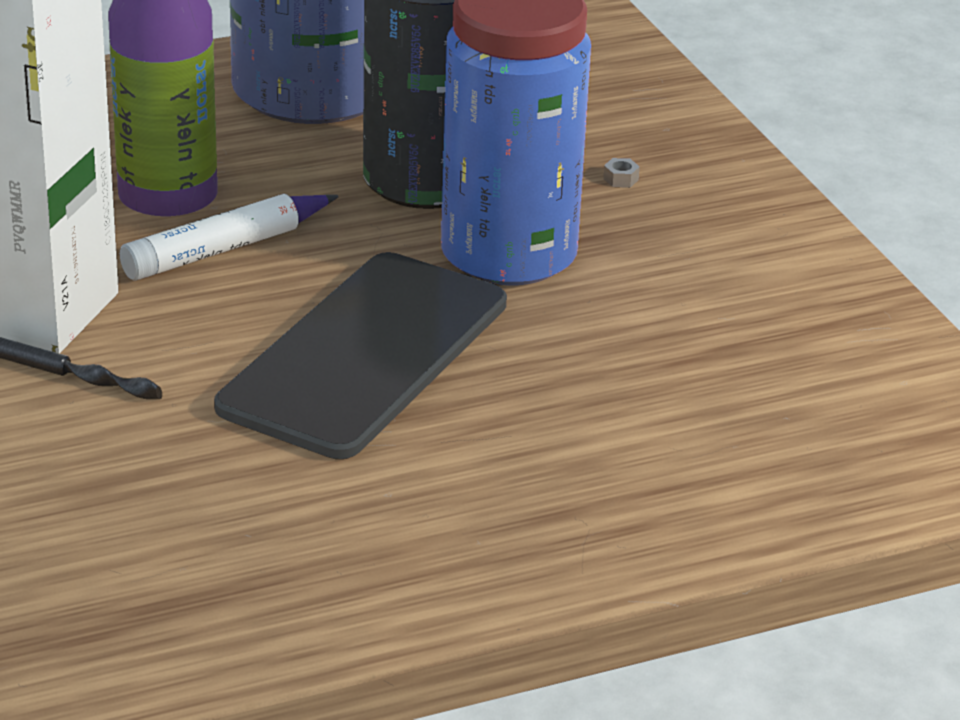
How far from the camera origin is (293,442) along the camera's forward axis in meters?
1.091

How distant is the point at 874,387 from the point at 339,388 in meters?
0.248

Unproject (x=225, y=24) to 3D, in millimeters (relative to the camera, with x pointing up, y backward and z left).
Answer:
(458, -3372, 347)

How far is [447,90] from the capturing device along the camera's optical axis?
117.1 cm

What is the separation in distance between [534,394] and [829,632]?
1.287m

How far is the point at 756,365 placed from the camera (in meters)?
1.158

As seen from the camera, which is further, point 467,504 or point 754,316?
point 754,316

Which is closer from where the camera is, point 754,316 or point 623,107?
point 754,316

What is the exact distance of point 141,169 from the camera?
1.238 meters

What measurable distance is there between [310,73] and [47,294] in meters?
0.245

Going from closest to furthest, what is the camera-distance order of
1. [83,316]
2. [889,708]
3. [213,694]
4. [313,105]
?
[213,694] → [83,316] → [313,105] → [889,708]

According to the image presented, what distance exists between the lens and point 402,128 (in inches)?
48.73

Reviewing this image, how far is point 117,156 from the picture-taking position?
125.0cm

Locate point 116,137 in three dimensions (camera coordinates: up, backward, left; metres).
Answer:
(0.112, -1.243, 0.183)

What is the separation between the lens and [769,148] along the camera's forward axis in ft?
4.365

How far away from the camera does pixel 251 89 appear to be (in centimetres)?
133.2

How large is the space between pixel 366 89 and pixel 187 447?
9.71 inches

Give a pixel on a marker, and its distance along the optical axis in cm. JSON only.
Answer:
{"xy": [218, 234], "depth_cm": 121.1}

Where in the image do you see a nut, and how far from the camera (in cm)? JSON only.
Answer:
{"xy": [621, 172], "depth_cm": 128.7}
